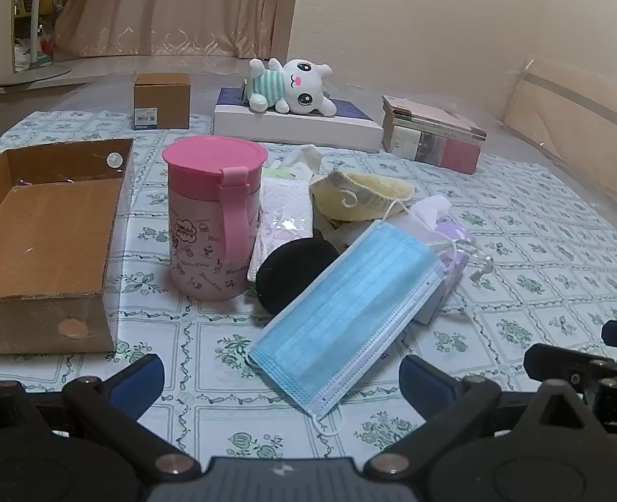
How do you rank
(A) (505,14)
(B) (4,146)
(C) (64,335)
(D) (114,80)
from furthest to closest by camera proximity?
(A) (505,14) > (D) (114,80) > (B) (4,146) > (C) (64,335)

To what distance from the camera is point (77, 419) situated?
0.238ft

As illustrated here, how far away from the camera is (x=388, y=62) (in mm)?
1505

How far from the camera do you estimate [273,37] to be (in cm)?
184.6

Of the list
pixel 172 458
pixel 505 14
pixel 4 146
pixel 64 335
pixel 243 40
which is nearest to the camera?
pixel 172 458

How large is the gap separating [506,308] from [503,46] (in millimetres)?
1768

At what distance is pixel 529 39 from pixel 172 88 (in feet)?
6.20

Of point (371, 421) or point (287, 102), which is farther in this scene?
point (287, 102)

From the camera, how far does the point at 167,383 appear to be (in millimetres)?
254

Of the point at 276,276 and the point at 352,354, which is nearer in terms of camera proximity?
the point at 352,354

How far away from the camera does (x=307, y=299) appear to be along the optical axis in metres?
0.31

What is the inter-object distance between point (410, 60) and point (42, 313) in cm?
173.8

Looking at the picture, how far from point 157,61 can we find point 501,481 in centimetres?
214.7

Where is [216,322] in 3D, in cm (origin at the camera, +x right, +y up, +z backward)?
(-8.2, -6.4, -31.8)

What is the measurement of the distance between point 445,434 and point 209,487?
0.163ft

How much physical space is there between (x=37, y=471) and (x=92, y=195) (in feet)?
1.59

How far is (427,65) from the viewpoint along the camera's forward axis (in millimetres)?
1537

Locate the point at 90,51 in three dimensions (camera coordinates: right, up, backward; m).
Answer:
(-1.333, 1.282, -1.761)

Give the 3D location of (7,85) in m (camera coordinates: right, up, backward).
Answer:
(-1.365, 0.798, -1.141)

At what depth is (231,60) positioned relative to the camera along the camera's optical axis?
6.224 feet

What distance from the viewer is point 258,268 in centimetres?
32.9

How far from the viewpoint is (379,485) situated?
53mm

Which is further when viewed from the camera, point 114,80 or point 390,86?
point 390,86
